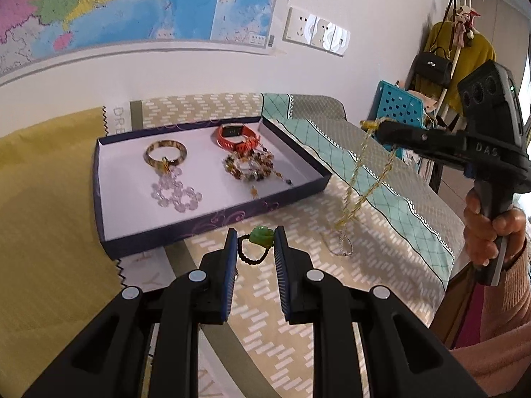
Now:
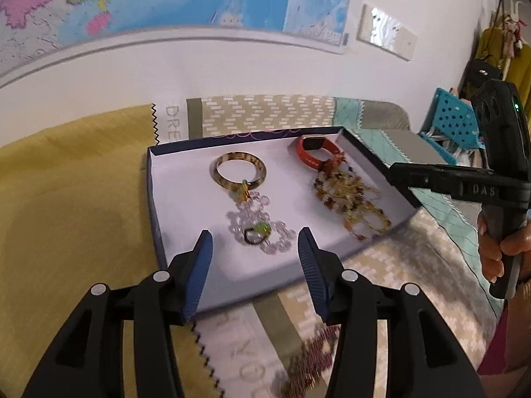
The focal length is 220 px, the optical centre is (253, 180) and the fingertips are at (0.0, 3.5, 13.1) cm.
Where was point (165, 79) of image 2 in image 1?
[114, 86]
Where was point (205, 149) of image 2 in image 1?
[140, 139]
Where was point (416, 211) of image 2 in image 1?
[330, 182]
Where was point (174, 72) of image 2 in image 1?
[120, 80]
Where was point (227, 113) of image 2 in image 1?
[163, 111]
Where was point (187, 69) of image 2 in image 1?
[131, 76]
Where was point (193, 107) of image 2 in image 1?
[135, 107]
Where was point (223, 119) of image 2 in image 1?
[160, 116]
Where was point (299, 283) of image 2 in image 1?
[203, 232]
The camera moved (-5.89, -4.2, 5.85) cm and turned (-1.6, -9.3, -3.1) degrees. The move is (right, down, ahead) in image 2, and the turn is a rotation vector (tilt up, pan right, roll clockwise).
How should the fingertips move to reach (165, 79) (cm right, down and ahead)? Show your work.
In image 1: (114, 86)
Lens distortion: too large to triangulate
Estimated depth: about 27.6 cm
Right of the camera: about -12.8 cm
Down from the camera: about -14.7 cm
Offset = (right, down, depth) - fingertips = (-12.8, -14.7, 27.6) - (0.0, 3.5, 13.1) = (-12.8, -18.2, 14.5) cm
Would closing now pinch that exact spot? no
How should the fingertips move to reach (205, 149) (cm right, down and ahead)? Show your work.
In image 1: (140, 139)
Lens distortion: too large to triangulate
Estimated depth: about 26.2 cm
Right of the camera: about -5.9 cm
Down from the camera: about -3.8 cm
Offset = (right, down, depth) - fingertips = (-5.9, -3.8, 26.2) - (0.0, 3.5, 13.1) = (-5.9, -7.3, 13.1) cm
Would closing now pinch that exact spot? no
